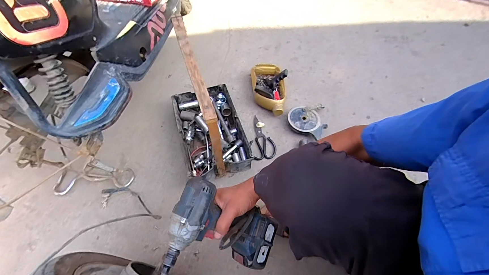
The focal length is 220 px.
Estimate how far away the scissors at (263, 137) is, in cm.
83.7
